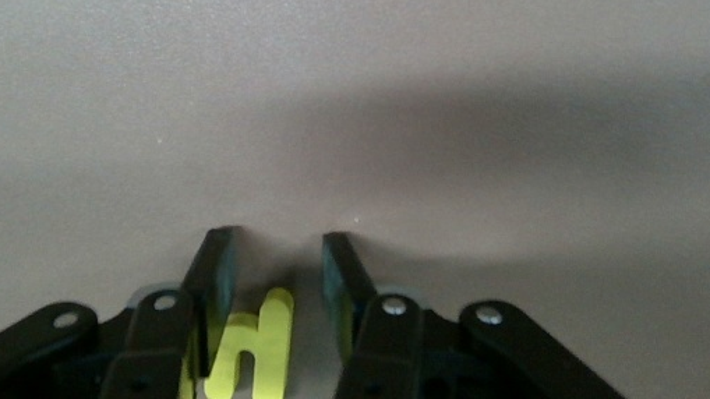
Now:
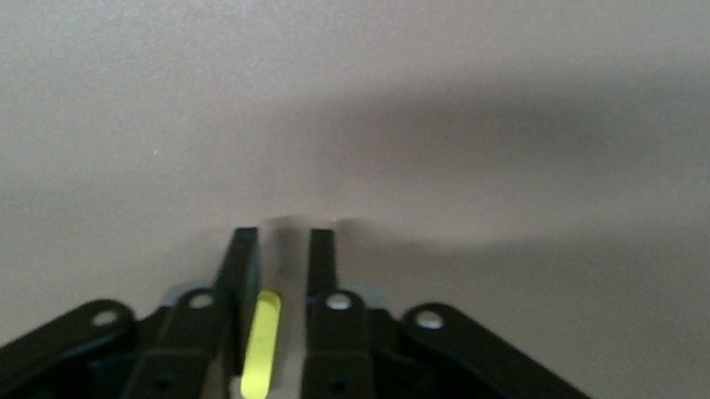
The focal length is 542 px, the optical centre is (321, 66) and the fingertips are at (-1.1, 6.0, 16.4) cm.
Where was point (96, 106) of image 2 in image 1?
[96, 89]
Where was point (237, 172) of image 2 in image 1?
[250, 164]
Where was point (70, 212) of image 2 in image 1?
[66, 205]
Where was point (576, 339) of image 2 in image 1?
[620, 358]
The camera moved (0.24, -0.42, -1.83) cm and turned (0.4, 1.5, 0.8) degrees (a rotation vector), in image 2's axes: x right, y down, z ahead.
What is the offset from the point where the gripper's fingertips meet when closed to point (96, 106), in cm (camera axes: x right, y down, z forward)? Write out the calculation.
Match in image 1: (96, 89)
Lens distortion: small
Corrected for the turn = (96, 89) rotated by (-0.4, -1.5, -0.8) degrees = (79, 96)
Shift in x = 79 - 96 = -17 px
Pixels from centre = 79 - 321 = -242 px
Depth = (focal length * move right - pixels from centre * move ahead) / shift = (542 * 0.24 - (-242) * (-1.83)) / (-17) = (130.08 - 442.86) / (-17) = -312.78 / (-17) = 18.4 cm
Right of the camera = (x - centre x) * depth / focal length = (96 - 321) * 18.4 / 542 = -7.6 cm
Down from the camera = (y - centre y) * depth / focal length = (106 - 66) * 18.4 / 542 = 1.4 cm
Offset = (right, down, depth) - fingertips = (-7.6, 1.4, 18.4) - (-1.1, 6.0, 16.4) = (-6.5, -4.6, 2.0) cm
If I closed now, would that point be between the fingertips? no
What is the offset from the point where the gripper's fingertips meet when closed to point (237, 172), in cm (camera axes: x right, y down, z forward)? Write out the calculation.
Match in image 1: (250, 164)
Lens distortion: small
Corrected for the turn = (250, 164) rotated by (-0.4, -1.5, -0.8) degrees = (237, 169)
Shift in y = 169 - 172 = -3 px, too small to triangulate
Estimated depth ≈ 17.6 cm
Right of the camera = (x - centre x) * depth / focal length = (237 - 321) * 17.6 / 542 = -2.7 cm
Down from the camera = (y - centre y) * depth / focal length = (172 - 66) * 17.6 / 542 = 3.4 cm
Offset = (right, down, depth) - fingertips = (-2.7, 3.4, 17.6) - (-1.1, 6.0, 16.4) = (-1.6, -2.6, 1.2) cm
If I closed now, would that point be between the fingertips? no
